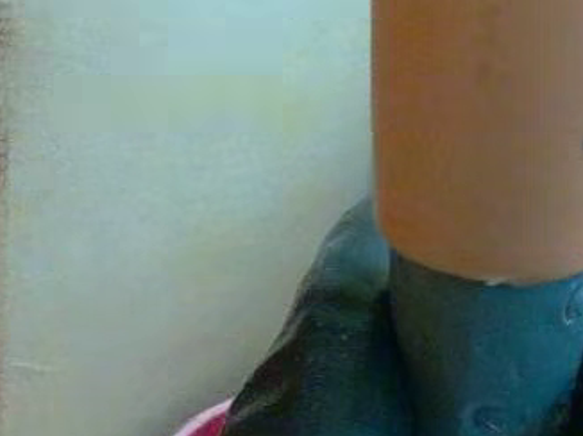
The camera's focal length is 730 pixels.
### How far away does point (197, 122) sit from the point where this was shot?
Roughly 0.51 meters from the viewpoint.

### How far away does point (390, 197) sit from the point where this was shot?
Roughly 0.06 meters from the viewpoint.

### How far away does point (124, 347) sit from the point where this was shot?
Roughly 0.60 meters from the viewpoint.

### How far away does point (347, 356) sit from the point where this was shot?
Roughly 0.06 meters from the viewpoint.

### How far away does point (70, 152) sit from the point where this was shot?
Roughly 0.44 meters from the viewpoint.

